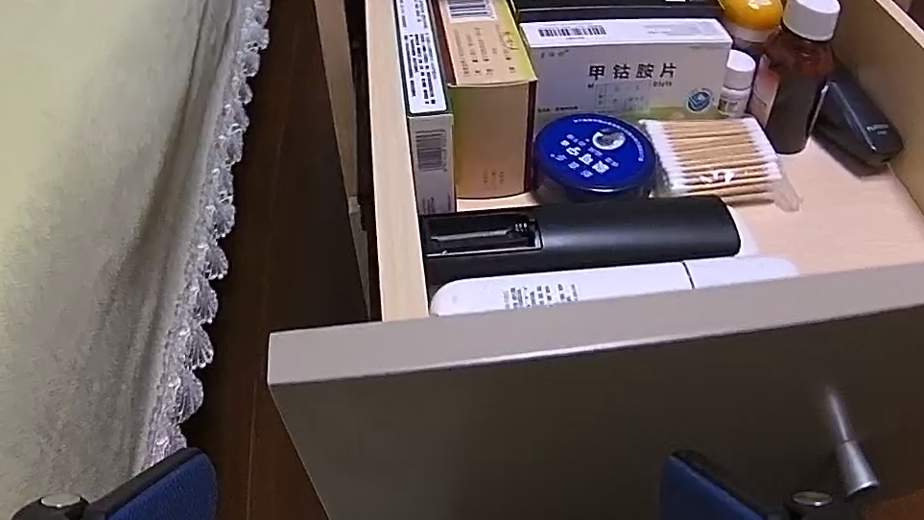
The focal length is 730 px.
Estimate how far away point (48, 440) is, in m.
0.289
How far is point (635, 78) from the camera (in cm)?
39.0
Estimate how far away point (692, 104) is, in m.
0.406
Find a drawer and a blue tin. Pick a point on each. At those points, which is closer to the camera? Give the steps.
Drawer: pixel (468, 450), depth ≈ 20.7 cm
Blue tin: pixel (585, 155), depth ≈ 37.9 cm
Depths: 20.7 < 37.9
Closer to the camera: drawer
